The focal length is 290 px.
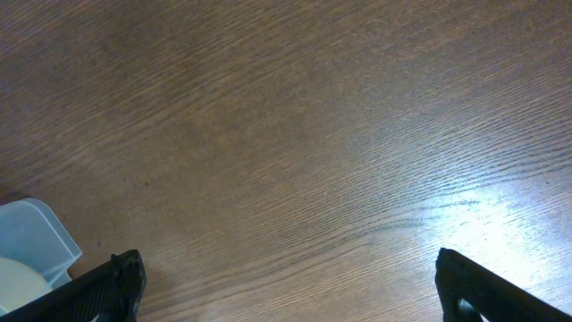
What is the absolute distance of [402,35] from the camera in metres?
0.214

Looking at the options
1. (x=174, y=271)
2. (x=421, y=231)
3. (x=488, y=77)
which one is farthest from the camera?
(x=174, y=271)

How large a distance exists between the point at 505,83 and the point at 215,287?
30.0 cm

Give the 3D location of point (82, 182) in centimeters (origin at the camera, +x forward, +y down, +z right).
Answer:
(25.4, 2.0, -17.7)

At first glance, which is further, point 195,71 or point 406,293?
point 406,293

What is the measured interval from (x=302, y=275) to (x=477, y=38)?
239 millimetres

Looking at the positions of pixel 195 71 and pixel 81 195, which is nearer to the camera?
pixel 195 71

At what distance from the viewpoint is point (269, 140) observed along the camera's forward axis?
0.780 ft

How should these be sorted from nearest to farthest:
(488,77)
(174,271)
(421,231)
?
(488,77), (421,231), (174,271)

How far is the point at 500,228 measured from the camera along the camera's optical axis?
24.8 centimetres

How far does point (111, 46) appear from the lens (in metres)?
0.225

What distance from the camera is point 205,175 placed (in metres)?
0.248

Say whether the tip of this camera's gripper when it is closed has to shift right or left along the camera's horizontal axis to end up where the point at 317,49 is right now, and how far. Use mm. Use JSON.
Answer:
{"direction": "right", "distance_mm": 26}

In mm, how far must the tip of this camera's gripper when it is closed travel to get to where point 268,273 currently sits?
188

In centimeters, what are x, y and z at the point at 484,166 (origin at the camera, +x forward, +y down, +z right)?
(23.5, 0.6, 16.5)

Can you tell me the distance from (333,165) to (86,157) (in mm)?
212

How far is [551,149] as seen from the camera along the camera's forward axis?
0.754 feet

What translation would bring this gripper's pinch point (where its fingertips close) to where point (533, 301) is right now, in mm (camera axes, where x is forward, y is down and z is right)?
(-35, -5, 52)

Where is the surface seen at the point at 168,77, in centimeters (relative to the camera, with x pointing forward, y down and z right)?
(22.9, -6.5, -9.1)

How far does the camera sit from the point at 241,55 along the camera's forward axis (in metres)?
0.222

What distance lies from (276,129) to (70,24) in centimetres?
17.9

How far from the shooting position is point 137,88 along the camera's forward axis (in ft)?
0.760

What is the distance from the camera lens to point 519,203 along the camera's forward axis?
0.793 feet

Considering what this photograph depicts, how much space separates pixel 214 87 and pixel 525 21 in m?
0.235

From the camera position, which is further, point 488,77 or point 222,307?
point 222,307

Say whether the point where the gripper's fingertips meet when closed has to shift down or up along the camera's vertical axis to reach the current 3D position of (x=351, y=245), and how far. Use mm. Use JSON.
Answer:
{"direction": "down", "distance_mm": 41}

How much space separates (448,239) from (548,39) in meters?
0.170
